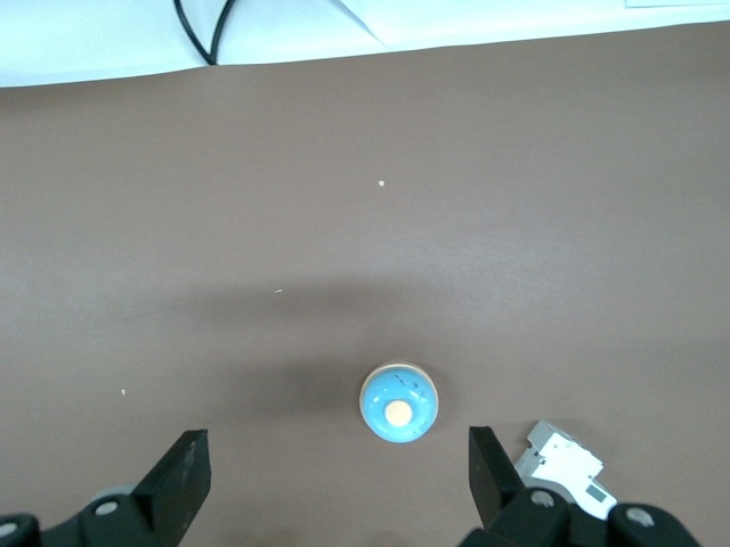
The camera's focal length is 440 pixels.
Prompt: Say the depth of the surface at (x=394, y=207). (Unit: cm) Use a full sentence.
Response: Looking through the camera, the surface at (x=394, y=207) is about 37.5cm away.

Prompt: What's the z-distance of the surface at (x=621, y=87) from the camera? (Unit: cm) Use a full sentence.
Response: In this image, the depth of the surface at (x=621, y=87) is roughly 36.3cm.

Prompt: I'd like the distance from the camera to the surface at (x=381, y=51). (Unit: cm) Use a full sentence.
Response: The estimated depth of the surface at (x=381, y=51) from the camera is 38.2cm.

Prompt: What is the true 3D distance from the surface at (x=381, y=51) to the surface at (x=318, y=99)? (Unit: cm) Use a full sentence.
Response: The vector from the surface at (x=381, y=51) to the surface at (x=318, y=99) has a length of 6.9cm.

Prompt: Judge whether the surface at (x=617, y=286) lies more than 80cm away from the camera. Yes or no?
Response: No.

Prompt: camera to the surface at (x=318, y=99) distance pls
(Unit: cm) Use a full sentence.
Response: The camera is separated from the surface at (x=318, y=99) by 38.3cm.

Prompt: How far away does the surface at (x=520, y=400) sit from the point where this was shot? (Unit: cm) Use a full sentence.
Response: By my estimate, the surface at (x=520, y=400) is 36.4cm from the camera.

